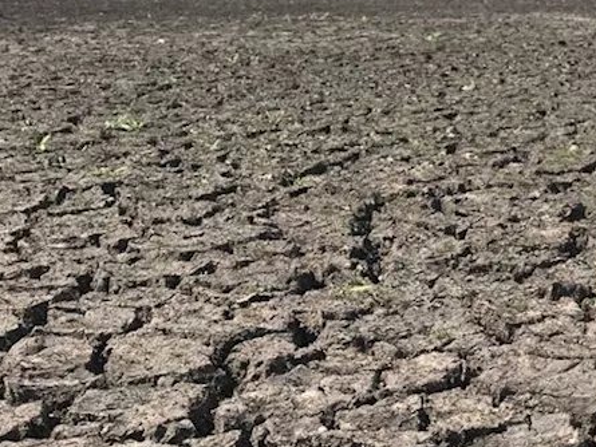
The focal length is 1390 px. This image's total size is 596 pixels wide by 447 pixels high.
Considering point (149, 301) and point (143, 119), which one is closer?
point (149, 301)

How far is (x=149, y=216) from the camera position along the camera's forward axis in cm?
667

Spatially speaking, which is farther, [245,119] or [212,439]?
[245,119]

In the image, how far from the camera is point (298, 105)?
10822mm

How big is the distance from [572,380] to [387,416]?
609 mm

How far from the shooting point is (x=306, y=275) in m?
5.47

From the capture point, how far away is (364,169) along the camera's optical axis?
785 centimetres

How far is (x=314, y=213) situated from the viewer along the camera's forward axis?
667cm

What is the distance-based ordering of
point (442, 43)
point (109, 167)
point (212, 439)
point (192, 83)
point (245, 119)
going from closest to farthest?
point (212, 439), point (109, 167), point (245, 119), point (192, 83), point (442, 43)

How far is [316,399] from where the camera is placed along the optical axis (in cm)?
406

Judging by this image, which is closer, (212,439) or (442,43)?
(212,439)

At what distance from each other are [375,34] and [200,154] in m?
10.4

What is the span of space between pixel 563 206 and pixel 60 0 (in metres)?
23.2

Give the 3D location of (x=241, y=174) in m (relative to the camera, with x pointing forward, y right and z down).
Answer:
(7.78, -0.31, -0.27)

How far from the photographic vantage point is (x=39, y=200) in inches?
282

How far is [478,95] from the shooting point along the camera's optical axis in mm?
11119

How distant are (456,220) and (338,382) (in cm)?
238

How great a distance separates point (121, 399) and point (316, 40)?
13692mm

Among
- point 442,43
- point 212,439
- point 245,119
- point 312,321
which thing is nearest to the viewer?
point 212,439

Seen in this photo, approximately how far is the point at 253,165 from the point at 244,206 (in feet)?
4.05

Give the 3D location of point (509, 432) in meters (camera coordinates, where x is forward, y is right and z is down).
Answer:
(3.70, 0.57, 0.56)

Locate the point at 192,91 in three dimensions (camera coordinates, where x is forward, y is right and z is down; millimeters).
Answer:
(11929, -882, -1107)

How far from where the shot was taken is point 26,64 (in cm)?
1469
